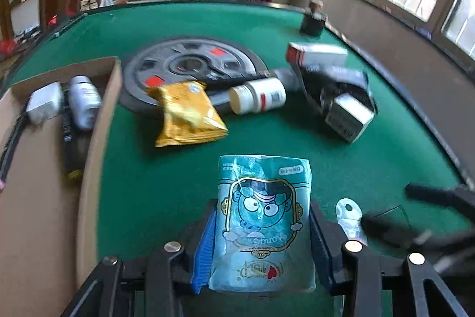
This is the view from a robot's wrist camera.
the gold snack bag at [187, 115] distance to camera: 7.5 inches
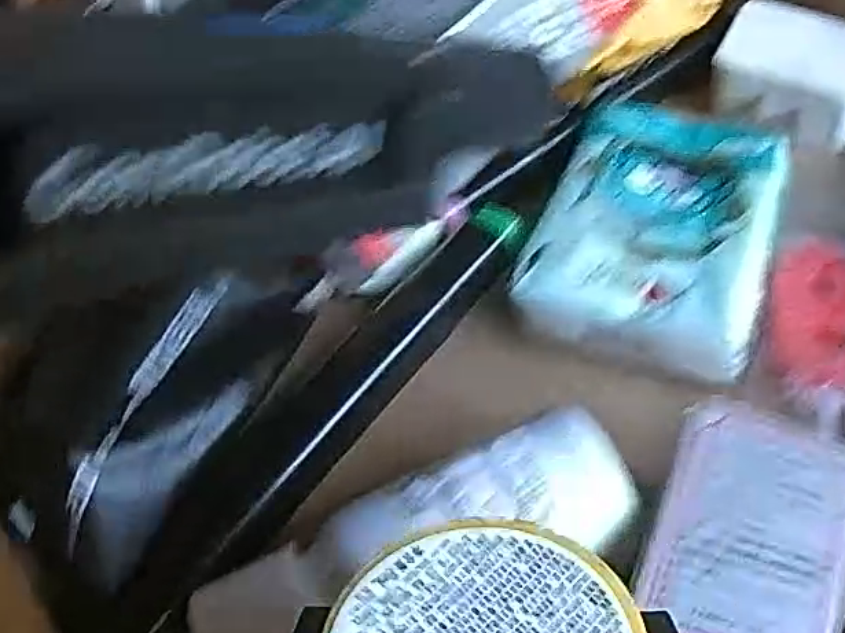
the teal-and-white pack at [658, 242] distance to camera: 7.2 inches
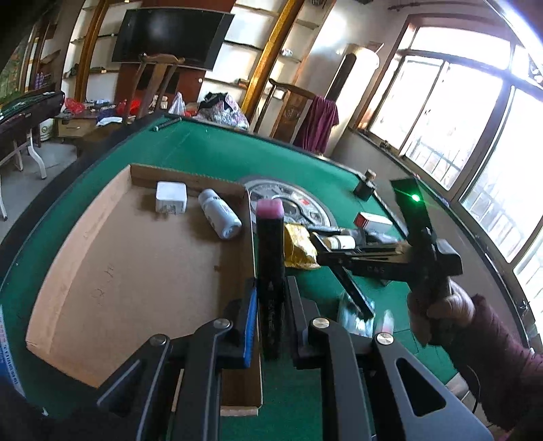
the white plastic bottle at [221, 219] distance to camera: 10.4 inches
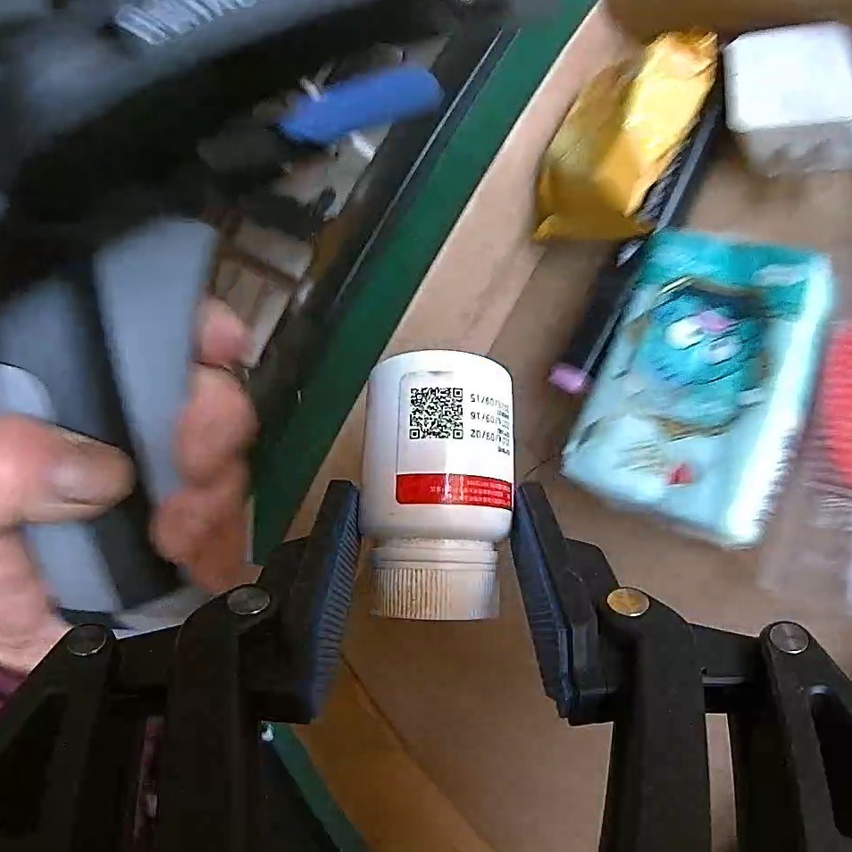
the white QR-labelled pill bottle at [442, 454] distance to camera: 4.2 inches
